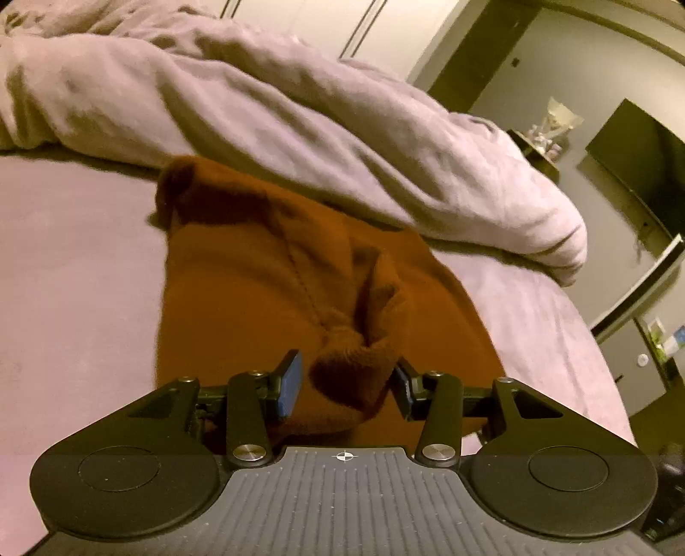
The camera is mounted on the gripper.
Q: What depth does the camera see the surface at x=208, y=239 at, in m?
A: 0.234
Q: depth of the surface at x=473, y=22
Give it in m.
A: 2.621
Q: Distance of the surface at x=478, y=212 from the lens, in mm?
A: 419
